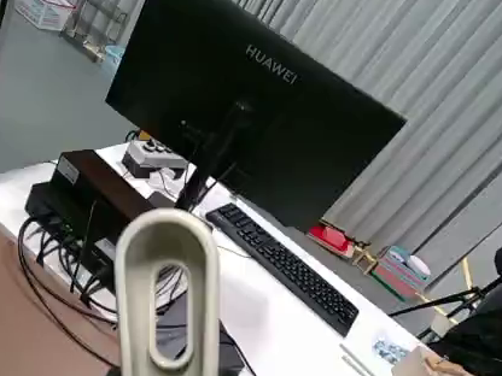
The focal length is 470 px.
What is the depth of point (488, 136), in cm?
316.0
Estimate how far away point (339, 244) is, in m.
3.37
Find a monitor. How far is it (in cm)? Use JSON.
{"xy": [246, 92], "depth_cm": 89.2}
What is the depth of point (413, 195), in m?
3.46
